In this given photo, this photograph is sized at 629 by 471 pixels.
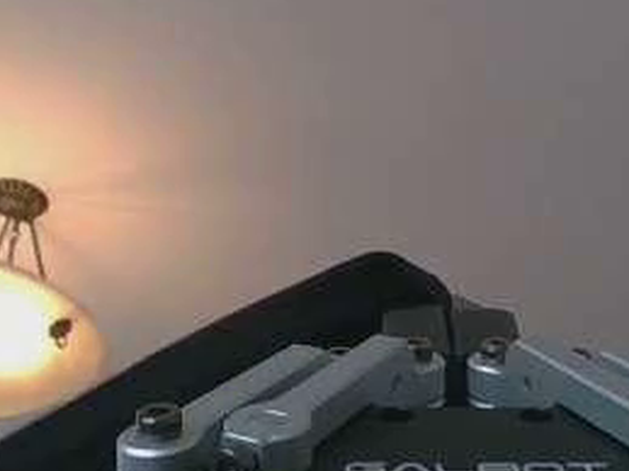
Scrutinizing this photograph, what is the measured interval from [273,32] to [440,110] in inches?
12.52

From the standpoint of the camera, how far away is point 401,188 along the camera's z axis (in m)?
1.748

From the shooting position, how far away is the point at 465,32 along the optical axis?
4.913 ft

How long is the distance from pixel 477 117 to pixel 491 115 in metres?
0.025

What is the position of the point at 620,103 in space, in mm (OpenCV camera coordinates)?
(522, -225, 1572)

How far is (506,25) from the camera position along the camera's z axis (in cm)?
147.7

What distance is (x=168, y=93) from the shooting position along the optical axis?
1.615 metres

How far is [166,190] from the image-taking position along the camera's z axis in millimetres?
1787

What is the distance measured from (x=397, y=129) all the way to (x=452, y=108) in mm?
107

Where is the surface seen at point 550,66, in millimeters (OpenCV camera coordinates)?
(389, -278, 1527)

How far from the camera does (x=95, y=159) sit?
1.735 meters

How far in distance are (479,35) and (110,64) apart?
0.609m

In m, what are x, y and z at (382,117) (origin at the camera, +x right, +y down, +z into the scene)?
(0.118, -0.205, 1.630)

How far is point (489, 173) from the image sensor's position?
5.611 ft

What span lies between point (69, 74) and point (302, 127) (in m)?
0.399

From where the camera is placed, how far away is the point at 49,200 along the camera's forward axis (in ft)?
5.961

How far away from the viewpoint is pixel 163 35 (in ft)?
5.018
